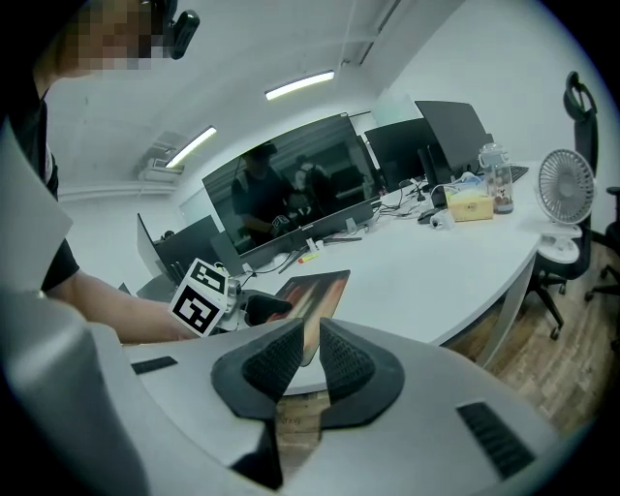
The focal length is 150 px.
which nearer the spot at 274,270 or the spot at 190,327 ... the spot at 190,327
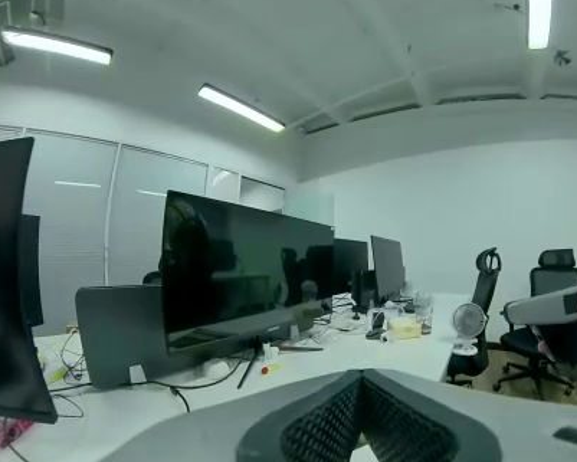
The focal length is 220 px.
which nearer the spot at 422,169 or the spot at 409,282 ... the spot at 409,282
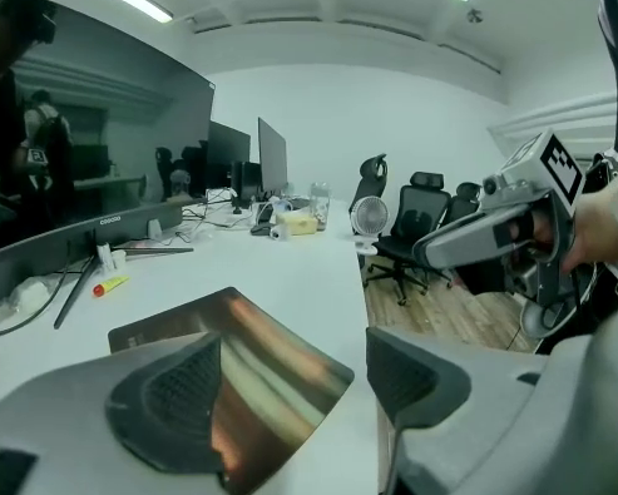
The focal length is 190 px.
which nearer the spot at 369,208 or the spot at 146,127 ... the spot at 146,127
